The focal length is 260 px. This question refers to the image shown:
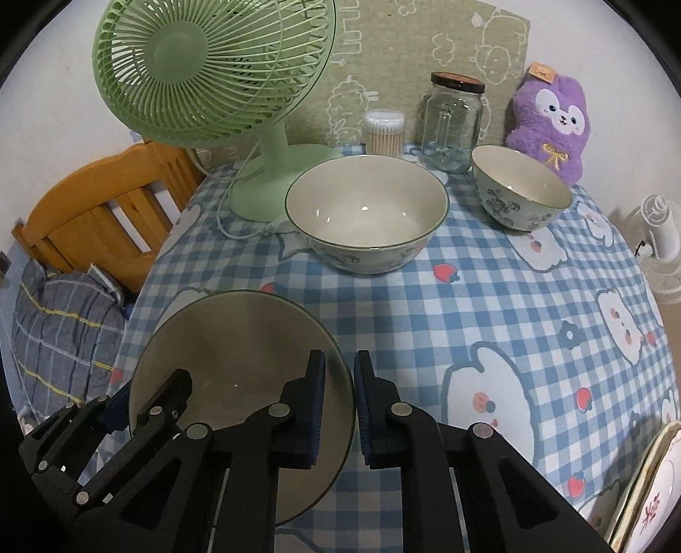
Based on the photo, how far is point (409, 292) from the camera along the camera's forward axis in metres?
0.216

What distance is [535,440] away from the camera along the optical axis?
12.6 centimetres

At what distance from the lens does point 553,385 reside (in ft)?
0.491

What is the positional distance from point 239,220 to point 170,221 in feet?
1.085

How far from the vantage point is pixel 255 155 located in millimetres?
387

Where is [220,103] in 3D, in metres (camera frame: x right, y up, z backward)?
(-0.088, 0.131, -0.151)

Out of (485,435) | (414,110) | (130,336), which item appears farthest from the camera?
(414,110)

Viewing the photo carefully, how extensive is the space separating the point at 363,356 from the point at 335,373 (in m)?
0.016

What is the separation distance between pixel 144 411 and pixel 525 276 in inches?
12.35

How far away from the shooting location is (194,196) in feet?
1.155

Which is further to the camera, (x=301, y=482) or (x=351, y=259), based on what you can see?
(x=351, y=259)

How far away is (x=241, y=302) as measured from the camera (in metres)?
0.142

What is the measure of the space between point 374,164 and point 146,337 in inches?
10.88

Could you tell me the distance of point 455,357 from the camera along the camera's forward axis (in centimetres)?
17.8

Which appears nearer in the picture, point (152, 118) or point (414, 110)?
point (152, 118)

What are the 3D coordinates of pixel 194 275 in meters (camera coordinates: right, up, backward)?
(-0.154, 0.003, -0.248)

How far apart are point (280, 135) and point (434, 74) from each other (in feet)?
0.679

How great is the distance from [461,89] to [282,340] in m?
0.324

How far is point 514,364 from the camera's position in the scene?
16.7 centimetres

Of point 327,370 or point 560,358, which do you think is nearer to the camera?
point 327,370

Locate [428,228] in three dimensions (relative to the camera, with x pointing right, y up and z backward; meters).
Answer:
(0.069, 0.038, -0.197)

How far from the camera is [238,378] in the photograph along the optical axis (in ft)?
0.490

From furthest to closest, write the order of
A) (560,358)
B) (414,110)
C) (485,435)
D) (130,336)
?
(414,110)
(130,336)
(560,358)
(485,435)
